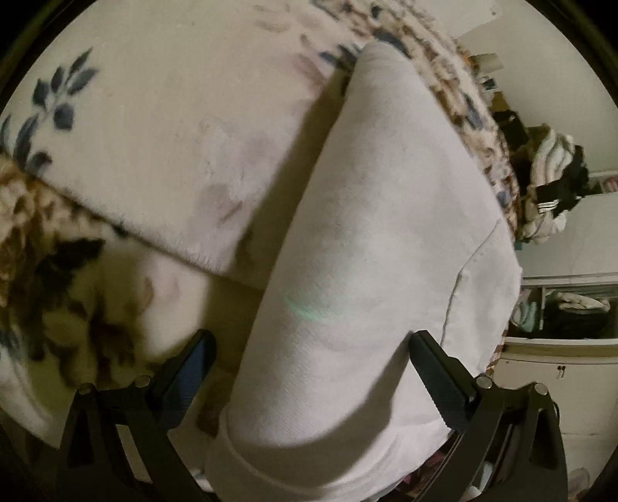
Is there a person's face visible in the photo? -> No, there isn't.
what is distance between the spot at pixel 232,375 and the floral blanket at 154,127 -> 12.9 cm
From where this photo was taken, how far away is the floral blanket at 154,127? -> 7.7 cm
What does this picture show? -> A black two-fingered gripper is over a piece of pale cloth lying on flower-patterned fabric, with shelves holding clothes in the background.
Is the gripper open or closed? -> Open.
In this picture, how far from the camera is the spot at pixel 296,105? -> 10.5 cm
